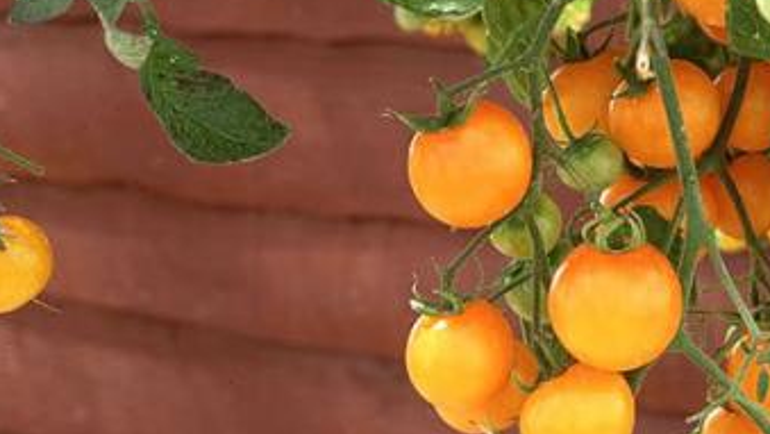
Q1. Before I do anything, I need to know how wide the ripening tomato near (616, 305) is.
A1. 1 in

